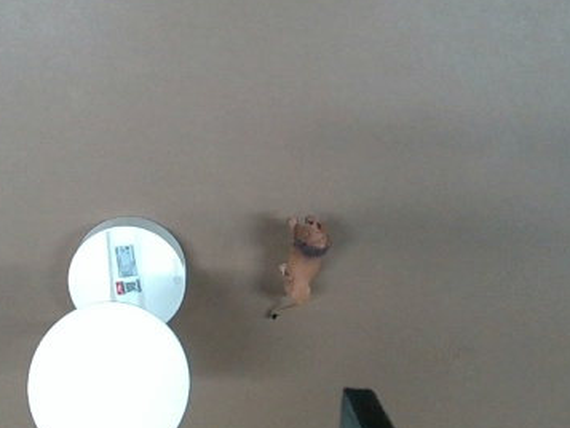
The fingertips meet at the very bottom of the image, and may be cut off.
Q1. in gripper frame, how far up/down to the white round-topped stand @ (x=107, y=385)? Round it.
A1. Down by 10 cm

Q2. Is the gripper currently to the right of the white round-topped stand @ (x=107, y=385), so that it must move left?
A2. Yes

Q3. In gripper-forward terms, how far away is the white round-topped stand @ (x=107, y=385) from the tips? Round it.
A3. Approx. 27 cm

